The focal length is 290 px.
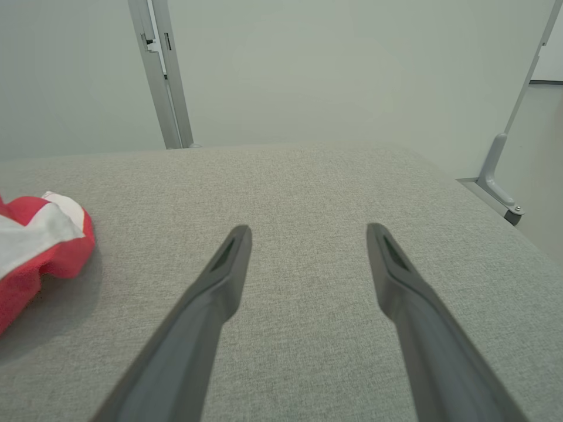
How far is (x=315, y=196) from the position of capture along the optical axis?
0.332 metres

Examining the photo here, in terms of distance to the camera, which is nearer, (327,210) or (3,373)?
(3,373)

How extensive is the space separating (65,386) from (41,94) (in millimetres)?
742

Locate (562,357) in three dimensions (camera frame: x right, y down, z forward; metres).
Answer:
(0.194, 0.102, 0.181)

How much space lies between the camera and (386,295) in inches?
3.42

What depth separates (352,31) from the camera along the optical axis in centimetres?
67.2

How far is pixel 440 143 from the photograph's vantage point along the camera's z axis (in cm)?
89.5

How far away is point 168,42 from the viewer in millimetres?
644

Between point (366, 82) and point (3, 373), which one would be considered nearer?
point (3, 373)

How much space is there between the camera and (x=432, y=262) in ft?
0.829

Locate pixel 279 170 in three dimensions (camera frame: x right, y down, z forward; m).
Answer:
(-0.003, -0.054, 0.383)

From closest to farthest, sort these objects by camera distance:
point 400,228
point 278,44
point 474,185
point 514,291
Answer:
point 514,291
point 400,228
point 278,44
point 474,185

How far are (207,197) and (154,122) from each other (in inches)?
20.31

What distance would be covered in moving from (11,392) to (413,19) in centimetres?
89.8

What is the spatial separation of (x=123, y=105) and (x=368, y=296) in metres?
0.730

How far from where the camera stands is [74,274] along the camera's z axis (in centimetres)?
21.8

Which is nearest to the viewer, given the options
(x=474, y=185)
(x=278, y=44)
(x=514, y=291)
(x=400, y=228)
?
(x=514, y=291)

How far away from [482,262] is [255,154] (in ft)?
1.013

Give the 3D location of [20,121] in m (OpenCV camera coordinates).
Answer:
(-0.613, -0.212, 0.683)

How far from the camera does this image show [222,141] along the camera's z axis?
78.1cm

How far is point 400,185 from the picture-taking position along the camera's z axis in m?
0.361

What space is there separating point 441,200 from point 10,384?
1.334 feet

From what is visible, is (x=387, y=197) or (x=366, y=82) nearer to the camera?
(x=387, y=197)
